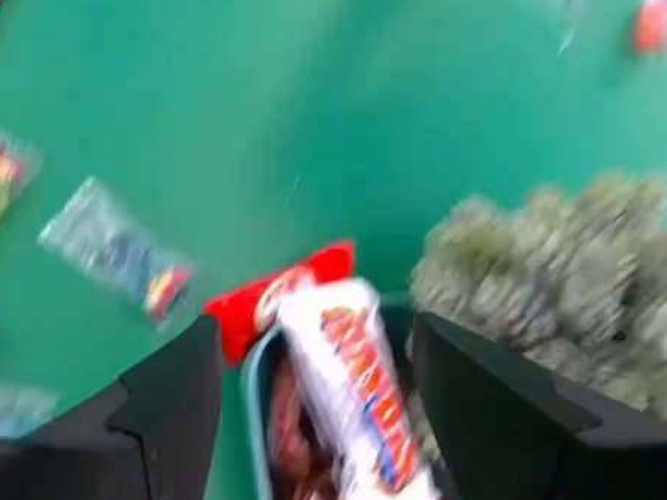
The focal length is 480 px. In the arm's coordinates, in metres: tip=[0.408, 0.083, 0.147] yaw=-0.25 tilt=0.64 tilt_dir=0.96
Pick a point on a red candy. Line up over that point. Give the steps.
Red candy: pixel (242, 308)
Where the gripper would land: (217, 361)
Gap right in the image ≈ 0.008 m
Gap up in the image ≈ 0.025 m
Image right, in the arm's axes = (cos(yaw), sin(yaw)) = (cos(-0.25), sin(-0.25)) = (0.969, -0.247)
Image up, in the arm's axes = (-sin(yaw), cos(yaw)) = (0.247, 0.969)
Move = gap right × image right + gap up × image up = 0.008 × (0.969, -0.247) + 0.025 × (0.247, 0.969) = (0.014, 0.022) m
Target = tip + move = (0.408, 0.083) + (0.014, 0.022) = (0.422, 0.105) m
Distance to move = √(0.014² + 0.022²) = 0.026 m
Lined up already (within 0.02 m)? 0.026 ≥ 0.02, so no
